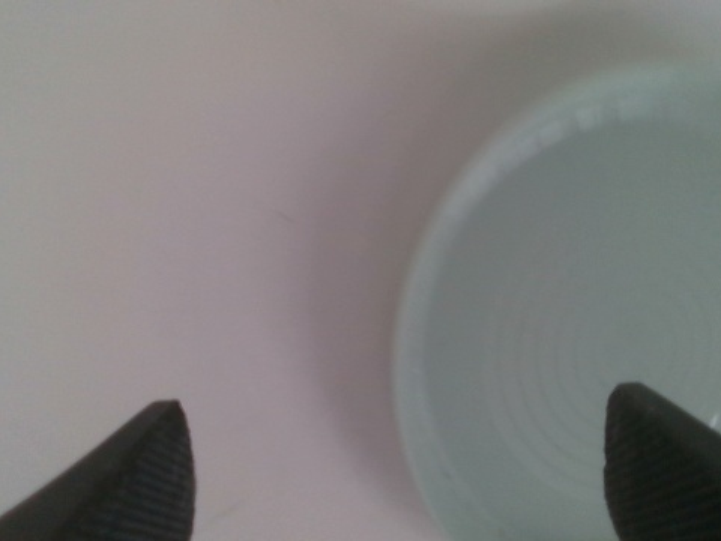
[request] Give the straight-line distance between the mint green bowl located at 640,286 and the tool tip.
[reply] 14.6 centimetres
